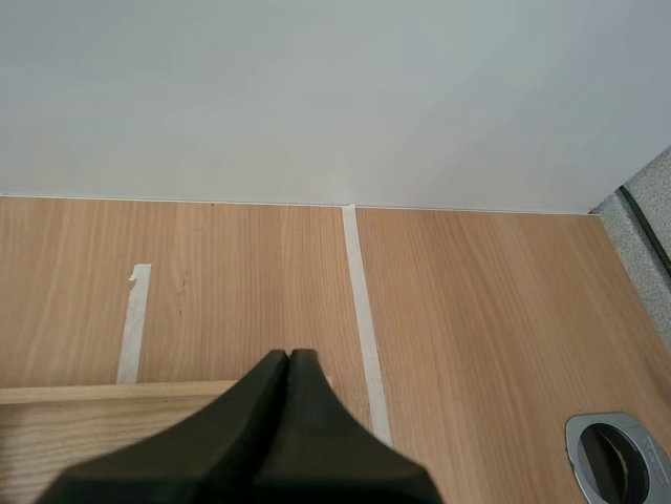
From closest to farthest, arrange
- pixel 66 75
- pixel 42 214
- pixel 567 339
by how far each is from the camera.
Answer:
pixel 66 75, pixel 42 214, pixel 567 339

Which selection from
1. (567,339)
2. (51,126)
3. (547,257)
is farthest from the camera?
(547,257)

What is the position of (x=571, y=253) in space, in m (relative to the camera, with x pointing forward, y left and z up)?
(0.388, -0.225, 0.003)

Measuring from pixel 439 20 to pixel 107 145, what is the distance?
0.227 metres

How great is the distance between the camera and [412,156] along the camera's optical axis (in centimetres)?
32.0

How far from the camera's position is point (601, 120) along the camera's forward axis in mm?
307

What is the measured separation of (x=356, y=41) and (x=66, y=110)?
182mm

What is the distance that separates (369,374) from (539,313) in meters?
0.163

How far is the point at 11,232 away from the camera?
294 mm

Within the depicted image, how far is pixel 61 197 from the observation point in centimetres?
31.6

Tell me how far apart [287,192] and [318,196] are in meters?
0.027

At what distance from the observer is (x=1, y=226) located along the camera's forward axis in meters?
0.295

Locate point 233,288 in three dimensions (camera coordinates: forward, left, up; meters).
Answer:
(0.305, 0.079, -0.024)

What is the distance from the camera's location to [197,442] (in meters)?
0.061

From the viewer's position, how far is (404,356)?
304 millimetres

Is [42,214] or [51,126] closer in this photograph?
[51,126]

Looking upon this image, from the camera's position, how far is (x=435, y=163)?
330 mm

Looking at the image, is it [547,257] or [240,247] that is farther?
[547,257]

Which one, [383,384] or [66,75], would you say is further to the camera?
[383,384]

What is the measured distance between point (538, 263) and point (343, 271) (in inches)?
7.33

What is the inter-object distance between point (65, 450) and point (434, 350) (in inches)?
9.68

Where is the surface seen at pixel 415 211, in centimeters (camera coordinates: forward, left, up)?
(37.6, -7.2, 4.1)

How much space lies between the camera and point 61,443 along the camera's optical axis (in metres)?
0.229
